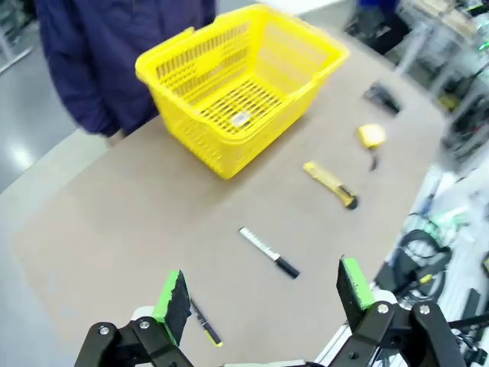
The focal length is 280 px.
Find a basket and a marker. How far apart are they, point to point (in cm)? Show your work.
Basket: at (241, 85), depth ≈ 68.3 cm
Marker: at (269, 253), depth ≈ 49.5 cm
Offset across the image ≈ 38.6 cm
Depth offset = 68.3 − 49.5 = 18.8 cm
Total distance = √(offset across the image² + depth offset²) = √(38.6² + 18.8²) = 42.9 cm
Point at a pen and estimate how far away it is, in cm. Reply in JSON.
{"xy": [208, 326], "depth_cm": 42.0}
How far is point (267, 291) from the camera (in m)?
0.466
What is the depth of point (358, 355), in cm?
7.1
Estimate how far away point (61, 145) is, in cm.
158.4
